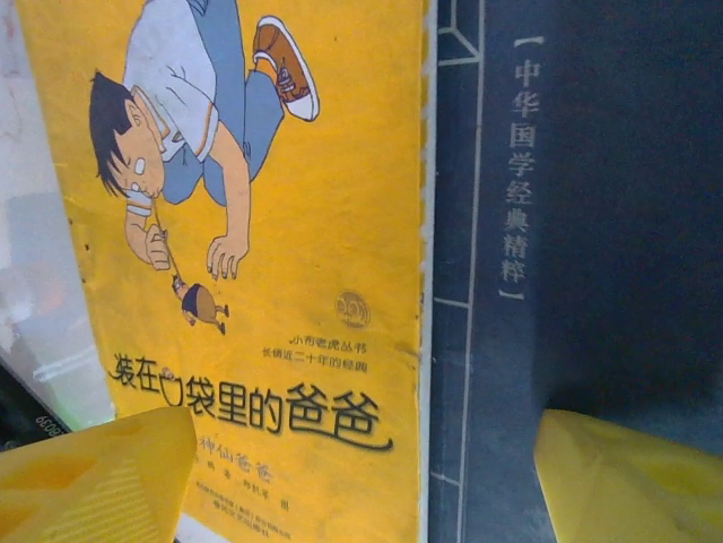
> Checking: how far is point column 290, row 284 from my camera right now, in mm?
Somewhere near 113 mm.
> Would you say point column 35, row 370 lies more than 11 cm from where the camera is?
yes
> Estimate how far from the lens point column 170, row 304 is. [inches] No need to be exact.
6 in or so.
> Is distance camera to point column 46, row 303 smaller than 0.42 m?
yes
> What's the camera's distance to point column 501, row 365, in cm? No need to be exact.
Approximately 10 cm.
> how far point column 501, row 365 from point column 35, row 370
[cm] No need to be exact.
Around 26 cm, point to point.
